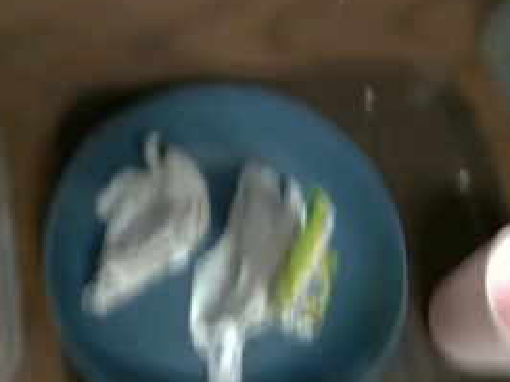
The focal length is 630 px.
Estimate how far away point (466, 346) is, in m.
0.35
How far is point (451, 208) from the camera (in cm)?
42.6
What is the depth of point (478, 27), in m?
0.49
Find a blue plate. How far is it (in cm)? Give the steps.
Location: (234, 123)
Edge pixels: (46, 267), (405, 267)
Size in the image = 405 − 46 = 359 px
Actual size ≈ 19.9 cm
Depth = focal length × actual size / size in the image = 630 × 19.9 / 359 = 34.9 cm
